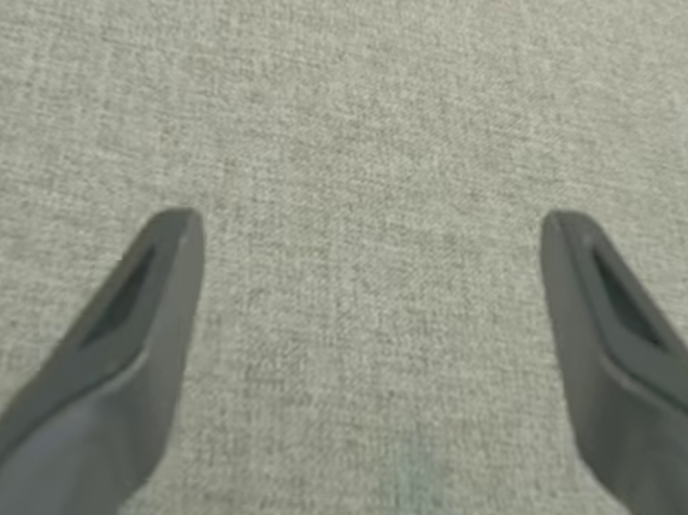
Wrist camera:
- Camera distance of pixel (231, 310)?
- Looks like 5.2 inches.
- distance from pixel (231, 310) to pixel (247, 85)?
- Just about 1.8 inches.
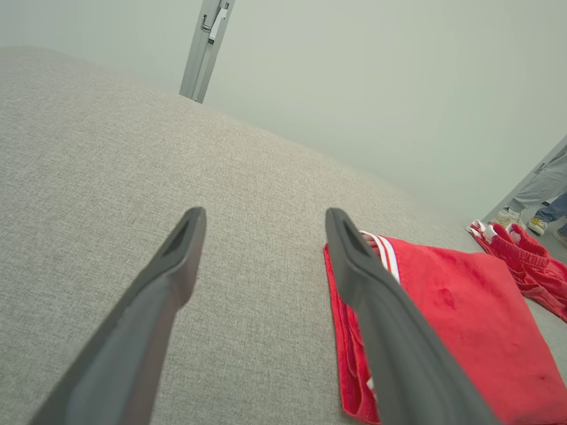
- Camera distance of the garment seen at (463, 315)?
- Looks like 9.8 inches.
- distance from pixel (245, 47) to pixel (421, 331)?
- Just about 30.3 inches.
